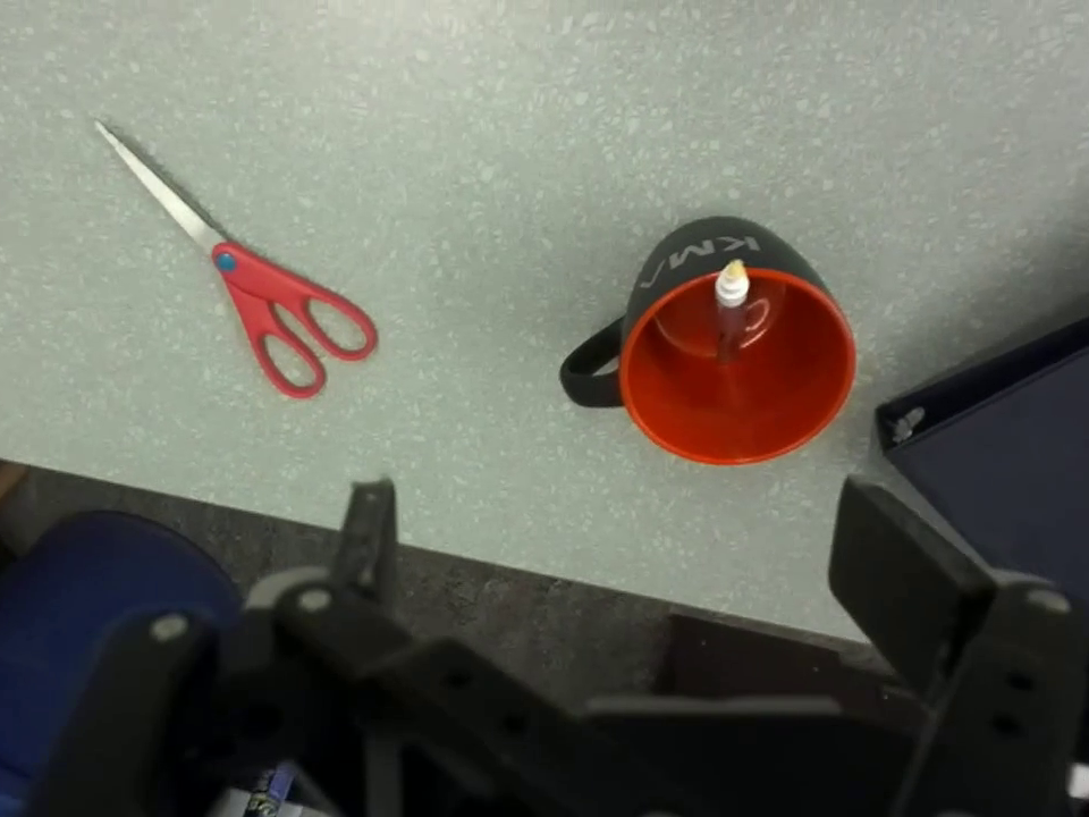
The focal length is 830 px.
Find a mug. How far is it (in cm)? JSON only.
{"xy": [737, 410], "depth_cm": 37.4}
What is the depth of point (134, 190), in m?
0.43
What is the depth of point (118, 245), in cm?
44.9
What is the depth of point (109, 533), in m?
1.61
